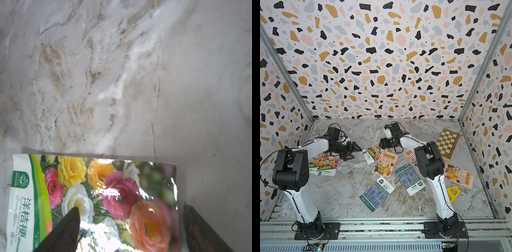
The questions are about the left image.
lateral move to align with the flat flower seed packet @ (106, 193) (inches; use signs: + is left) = +0.8
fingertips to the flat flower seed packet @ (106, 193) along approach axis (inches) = 0.9
